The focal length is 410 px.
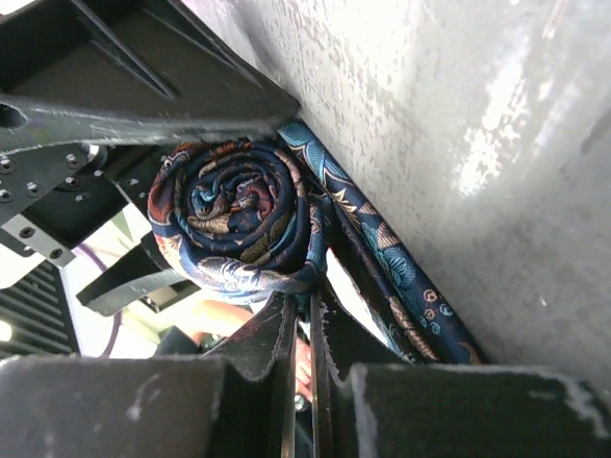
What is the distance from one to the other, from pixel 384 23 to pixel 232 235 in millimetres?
81

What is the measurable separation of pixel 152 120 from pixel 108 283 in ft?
0.392

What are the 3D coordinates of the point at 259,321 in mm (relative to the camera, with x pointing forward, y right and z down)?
(99, -11, 22)

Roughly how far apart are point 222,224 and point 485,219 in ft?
0.281

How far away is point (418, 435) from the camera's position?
0.031 meters

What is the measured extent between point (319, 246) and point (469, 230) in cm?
5.6

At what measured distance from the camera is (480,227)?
0.212 ft

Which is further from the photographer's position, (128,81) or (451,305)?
(128,81)

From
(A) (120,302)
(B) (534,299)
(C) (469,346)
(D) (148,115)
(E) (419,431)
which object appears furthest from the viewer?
(A) (120,302)

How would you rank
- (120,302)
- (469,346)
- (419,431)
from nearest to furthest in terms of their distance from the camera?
(419,431)
(469,346)
(120,302)

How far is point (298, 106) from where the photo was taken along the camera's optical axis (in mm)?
121

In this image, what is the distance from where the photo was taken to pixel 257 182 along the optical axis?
13.4 cm

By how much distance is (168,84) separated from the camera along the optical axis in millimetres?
121

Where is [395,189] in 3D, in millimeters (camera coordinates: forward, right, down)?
(88, 19, -8)

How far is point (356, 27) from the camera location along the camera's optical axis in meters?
0.069

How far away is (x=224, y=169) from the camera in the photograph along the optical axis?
0.446ft

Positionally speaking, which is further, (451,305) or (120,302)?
(120,302)

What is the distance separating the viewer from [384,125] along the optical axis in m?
0.078

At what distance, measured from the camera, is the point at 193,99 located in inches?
4.70

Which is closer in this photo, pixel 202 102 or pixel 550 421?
pixel 550 421

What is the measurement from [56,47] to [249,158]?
0.070 metres

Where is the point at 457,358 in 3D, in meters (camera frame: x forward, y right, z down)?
(0.088, 0.033, 0.028)
